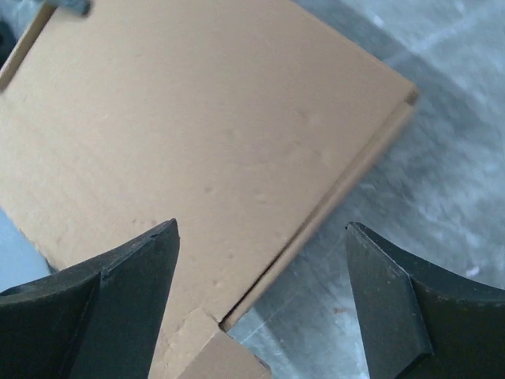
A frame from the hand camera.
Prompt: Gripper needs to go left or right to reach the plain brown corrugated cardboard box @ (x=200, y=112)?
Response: left

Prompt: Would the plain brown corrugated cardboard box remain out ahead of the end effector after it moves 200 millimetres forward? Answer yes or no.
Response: no

